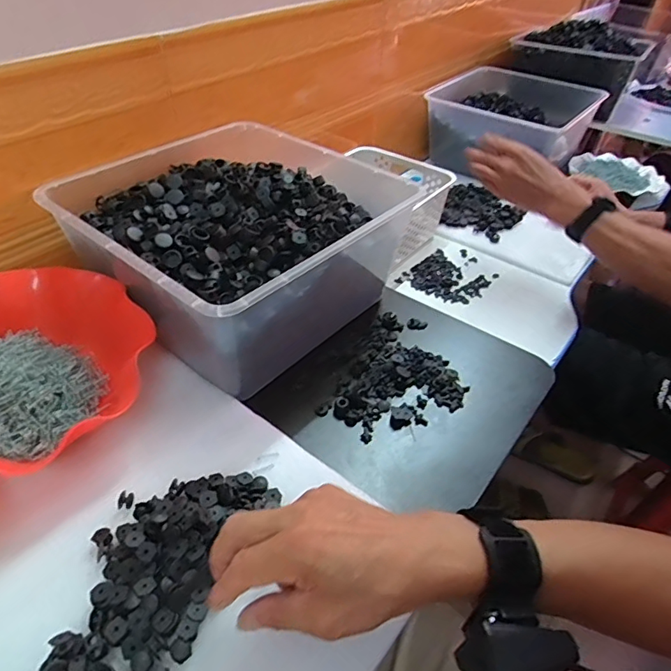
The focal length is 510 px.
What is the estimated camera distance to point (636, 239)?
0.677 m

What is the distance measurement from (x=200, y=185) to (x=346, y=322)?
8.34 inches

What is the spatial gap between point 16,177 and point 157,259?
181 millimetres

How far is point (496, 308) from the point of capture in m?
0.831

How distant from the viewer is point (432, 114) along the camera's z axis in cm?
114.0

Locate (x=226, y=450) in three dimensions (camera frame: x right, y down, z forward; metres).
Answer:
(-0.096, 0.101, 0.442)

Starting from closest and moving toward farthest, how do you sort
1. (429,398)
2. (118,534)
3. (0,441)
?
1. (118,534)
2. (0,441)
3. (429,398)

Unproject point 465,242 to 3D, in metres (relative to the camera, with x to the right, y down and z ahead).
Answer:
(0.241, -0.172, 0.951)

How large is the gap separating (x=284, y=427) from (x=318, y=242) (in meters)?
0.177

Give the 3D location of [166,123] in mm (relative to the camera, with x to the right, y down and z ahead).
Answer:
(-206, -259, 623)

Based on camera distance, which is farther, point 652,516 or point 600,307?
point 600,307

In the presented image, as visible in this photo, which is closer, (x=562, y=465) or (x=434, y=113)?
(x=434, y=113)

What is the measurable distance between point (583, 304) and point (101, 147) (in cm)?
101.9

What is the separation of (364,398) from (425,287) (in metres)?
0.389

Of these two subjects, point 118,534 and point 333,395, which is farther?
point 333,395

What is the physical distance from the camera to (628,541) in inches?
13.49

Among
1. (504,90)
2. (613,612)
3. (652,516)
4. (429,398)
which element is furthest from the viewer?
(504,90)

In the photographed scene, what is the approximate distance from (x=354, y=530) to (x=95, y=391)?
0.989 feet

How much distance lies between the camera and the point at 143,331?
0.466 meters

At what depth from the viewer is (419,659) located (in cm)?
49.2

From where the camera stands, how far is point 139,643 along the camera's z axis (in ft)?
1.063

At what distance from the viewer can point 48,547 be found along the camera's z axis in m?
0.377

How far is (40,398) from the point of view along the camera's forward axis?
43.8 cm
